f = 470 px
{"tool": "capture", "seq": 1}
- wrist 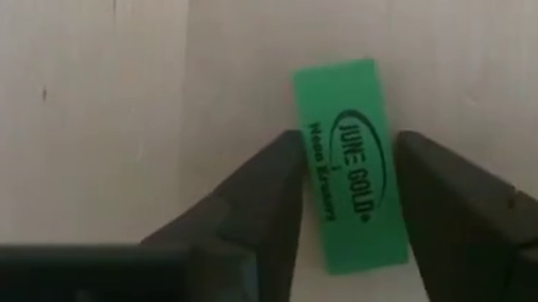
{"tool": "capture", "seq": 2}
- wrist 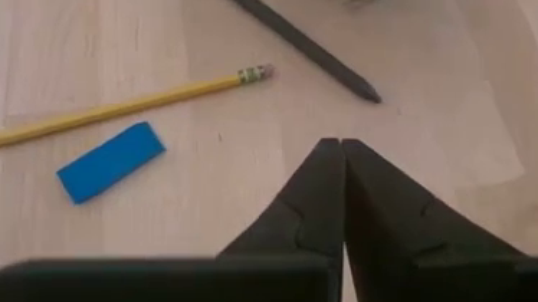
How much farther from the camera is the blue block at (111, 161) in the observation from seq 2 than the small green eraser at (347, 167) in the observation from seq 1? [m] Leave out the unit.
0.140

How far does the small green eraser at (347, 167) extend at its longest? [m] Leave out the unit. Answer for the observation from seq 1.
0.042

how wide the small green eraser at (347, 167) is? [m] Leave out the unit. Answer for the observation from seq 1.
0.017

